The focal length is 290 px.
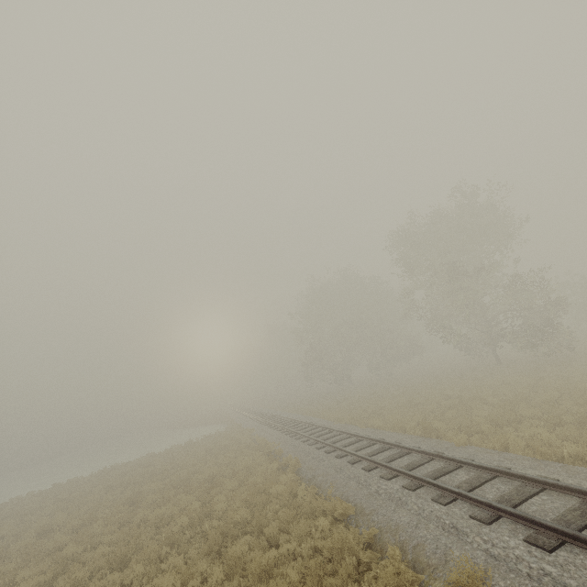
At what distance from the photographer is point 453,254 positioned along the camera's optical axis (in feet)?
94.0

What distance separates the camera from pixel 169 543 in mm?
9828

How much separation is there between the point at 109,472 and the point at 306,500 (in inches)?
935

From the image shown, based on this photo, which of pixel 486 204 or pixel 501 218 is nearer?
pixel 501 218

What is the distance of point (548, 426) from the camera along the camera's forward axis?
11070mm

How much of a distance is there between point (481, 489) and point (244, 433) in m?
23.2

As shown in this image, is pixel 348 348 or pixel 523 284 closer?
pixel 523 284

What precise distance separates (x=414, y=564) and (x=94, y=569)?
1060 centimetres

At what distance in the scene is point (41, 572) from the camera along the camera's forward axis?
9531 mm

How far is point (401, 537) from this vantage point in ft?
22.9

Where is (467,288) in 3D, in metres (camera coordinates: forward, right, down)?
(23.81, 14.10, -0.41)

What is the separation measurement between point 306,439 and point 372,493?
8745 mm

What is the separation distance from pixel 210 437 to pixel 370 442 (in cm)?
2124

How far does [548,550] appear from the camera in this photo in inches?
204

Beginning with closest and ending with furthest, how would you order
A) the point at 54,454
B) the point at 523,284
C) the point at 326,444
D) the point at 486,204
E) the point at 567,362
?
the point at 326,444 < the point at 567,362 < the point at 523,284 < the point at 486,204 < the point at 54,454

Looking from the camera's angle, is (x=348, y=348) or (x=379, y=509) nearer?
(x=379, y=509)

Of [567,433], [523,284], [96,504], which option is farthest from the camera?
[523,284]

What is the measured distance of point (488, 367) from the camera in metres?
27.0
